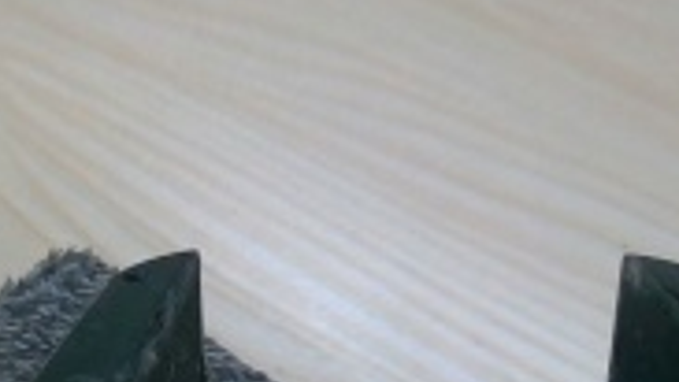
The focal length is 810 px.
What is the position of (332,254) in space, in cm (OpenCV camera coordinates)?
(-0.2, 1.9, 23.5)

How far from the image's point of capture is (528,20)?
1.009 feet

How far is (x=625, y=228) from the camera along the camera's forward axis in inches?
9.49

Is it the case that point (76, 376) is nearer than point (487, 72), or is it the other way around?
point (76, 376)

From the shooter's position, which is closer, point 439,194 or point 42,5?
point 439,194

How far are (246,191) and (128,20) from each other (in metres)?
0.099

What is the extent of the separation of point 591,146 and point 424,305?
0.277ft

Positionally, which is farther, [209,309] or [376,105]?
[376,105]

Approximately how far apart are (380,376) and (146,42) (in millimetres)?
159

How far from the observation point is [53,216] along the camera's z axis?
245 millimetres

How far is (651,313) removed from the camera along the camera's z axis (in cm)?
8.7

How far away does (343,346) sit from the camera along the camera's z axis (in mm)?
215

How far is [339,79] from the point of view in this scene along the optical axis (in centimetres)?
28.6

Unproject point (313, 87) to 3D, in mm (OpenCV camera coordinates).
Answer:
(-9, -35, 283)

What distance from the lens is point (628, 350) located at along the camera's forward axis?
92mm

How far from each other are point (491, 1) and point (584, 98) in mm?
60

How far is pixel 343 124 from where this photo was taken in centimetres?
27.1

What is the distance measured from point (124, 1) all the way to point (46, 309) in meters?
0.146

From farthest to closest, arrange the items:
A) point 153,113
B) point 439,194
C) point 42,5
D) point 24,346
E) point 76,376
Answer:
1. point 42,5
2. point 153,113
3. point 439,194
4. point 24,346
5. point 76,376

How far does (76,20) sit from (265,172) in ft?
0.355

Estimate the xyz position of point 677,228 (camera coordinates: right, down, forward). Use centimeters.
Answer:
(10.1, 1.1, 24.1)

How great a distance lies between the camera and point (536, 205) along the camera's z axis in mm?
247

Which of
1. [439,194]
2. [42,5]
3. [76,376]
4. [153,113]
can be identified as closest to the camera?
[76,376]
